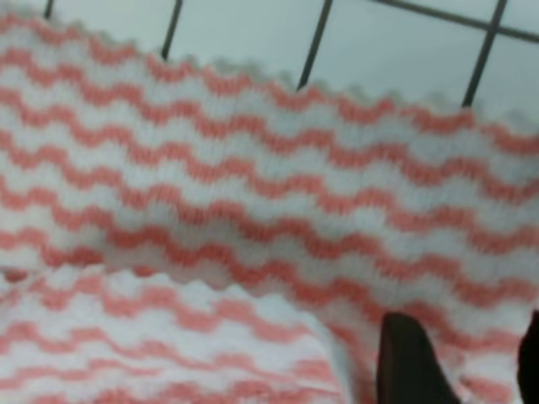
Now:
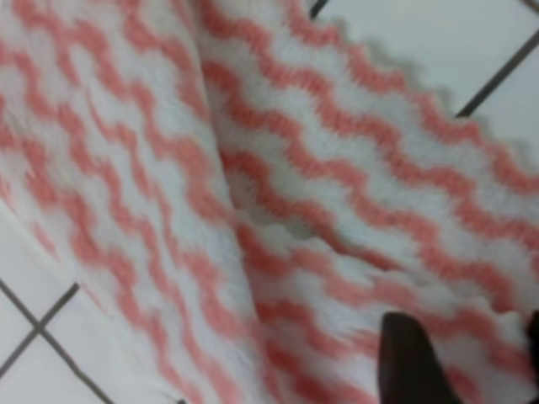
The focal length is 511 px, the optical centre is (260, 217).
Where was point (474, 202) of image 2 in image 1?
[339, 145]
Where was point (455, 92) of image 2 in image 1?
[291, 70]
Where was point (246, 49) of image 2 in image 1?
[122, 104]
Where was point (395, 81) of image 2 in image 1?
[242, 81]
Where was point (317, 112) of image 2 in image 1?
[194, 128]
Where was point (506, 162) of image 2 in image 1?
[348, 105]
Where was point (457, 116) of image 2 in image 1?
[298, 87]
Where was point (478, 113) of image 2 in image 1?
[313, 78]
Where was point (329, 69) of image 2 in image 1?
[190, 93]
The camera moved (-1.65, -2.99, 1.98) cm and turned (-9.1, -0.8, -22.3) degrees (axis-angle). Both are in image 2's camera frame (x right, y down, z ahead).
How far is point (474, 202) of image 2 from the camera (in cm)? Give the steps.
Match in image 1: (339, 145)
Lens distortion: small
Without the rotation = (339, 145) rotated by (9.1, 0.8, 22.3) degrees = (387, 100)
Disparity in y = 100 - 202 = -102 px
Pixels from centre = 100 - 217 = -117 px
Depth = (focal length * move down - pixels from centre * move ahead) / disparity = (511 * (-2.99) - (-117) * 1.98) / (-102) = (-1527.89 - (-231.66)) / (-102) = -1296.23 / (-102) = 12.7 cm
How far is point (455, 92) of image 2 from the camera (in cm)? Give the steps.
Match in image 1: (291, 70)
Lens distortion: small
Without the rotation = (291, 70) rotated by (9.1, 0.8, 22.3) degrees = (373, 5)
Disparity in y = 5 - 92 = -87 px
Pixels from centre = 5 - 217 = -212 px
Depth = (focal length * move down - pixels from centre * move ahead) / disparity = (511 * (-2.99) - (-212) * 1.98) / (-87) = (-1527.89 - (-419.76)) / (-87) = -1108.13 / (-87) = 12.7 cm
